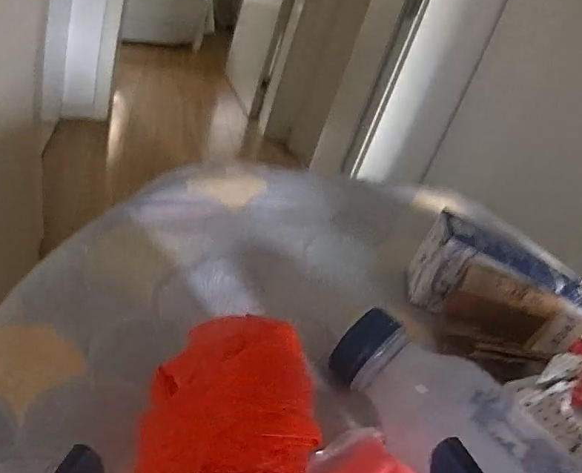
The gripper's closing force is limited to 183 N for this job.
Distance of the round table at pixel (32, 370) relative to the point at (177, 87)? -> Somewhere around 2.72m.
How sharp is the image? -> Rather soft and blurry
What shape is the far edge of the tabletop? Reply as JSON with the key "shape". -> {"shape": "curved"}
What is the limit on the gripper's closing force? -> The gripper's closing force is limited to 183 N.
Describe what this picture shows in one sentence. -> A table with a patterned cover holds a bright red-orange item, a translucent bottle with a dark blue cap and some small boxes, with a wood-floored hallway behind it.
